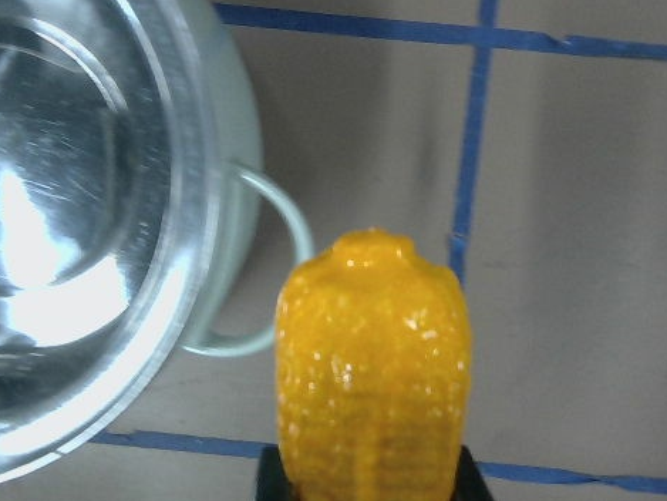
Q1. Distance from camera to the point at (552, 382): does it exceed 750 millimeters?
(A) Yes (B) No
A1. B

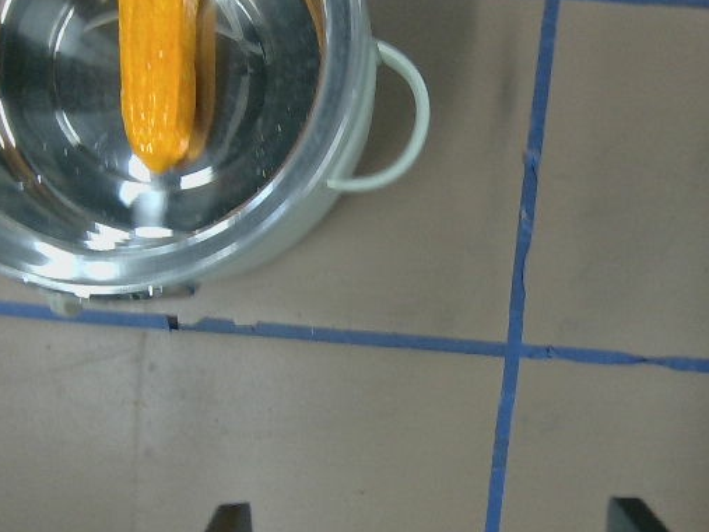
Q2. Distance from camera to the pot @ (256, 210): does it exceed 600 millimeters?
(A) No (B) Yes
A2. A

